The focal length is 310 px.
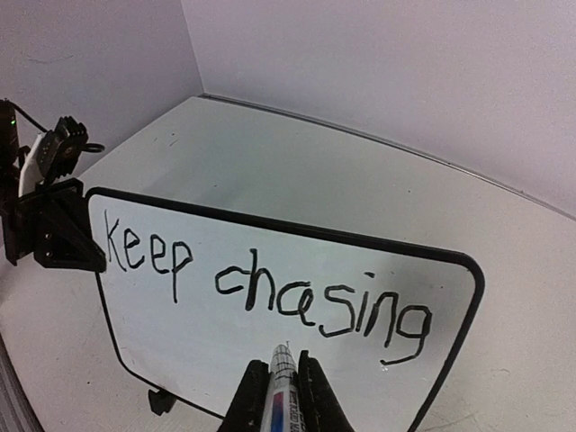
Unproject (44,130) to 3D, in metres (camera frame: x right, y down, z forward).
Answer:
(-0.494, -0.184, 0.501)

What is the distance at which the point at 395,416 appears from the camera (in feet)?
0.61

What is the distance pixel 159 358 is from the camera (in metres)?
0.26

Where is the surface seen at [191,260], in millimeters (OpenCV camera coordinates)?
(-61, 29, 204)

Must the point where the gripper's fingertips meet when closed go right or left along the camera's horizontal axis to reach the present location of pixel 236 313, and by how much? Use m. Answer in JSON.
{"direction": "left", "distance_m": 0.033}

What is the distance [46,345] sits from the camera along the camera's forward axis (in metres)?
0.34

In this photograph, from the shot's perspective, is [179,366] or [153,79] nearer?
[179,366]

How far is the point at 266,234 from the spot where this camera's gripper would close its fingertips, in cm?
9.4

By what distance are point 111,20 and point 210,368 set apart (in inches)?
29.06

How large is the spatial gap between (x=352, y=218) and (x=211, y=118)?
0.45m

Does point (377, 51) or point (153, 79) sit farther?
point (153, 79)

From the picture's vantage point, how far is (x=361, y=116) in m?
0.60

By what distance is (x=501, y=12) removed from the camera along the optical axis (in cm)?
30.3

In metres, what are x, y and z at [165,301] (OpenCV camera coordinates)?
(-0.091, 0.066, 0.228)

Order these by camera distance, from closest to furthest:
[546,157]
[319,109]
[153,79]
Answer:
[546,157] < [319,109] < [153,79]

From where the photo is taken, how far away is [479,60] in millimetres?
379

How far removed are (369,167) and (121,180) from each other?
0.48 meters

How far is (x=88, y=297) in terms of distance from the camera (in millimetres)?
392

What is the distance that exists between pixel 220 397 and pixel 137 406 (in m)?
0.13

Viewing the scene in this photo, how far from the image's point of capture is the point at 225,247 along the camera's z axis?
0.19 meters

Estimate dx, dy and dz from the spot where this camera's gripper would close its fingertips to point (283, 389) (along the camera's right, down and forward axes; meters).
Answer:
(-0.002, -0.005, -0.018)

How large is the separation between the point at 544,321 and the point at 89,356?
592mm

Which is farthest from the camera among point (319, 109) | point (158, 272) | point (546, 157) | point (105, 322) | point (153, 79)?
point (153, 79)

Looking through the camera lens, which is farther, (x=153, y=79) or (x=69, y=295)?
(x=153, y=79)

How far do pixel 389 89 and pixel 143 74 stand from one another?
59.2 cm

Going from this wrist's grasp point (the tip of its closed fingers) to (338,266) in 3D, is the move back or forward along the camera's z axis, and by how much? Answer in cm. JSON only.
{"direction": "forward", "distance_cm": 7.4}

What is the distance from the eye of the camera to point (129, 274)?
234 millimetres
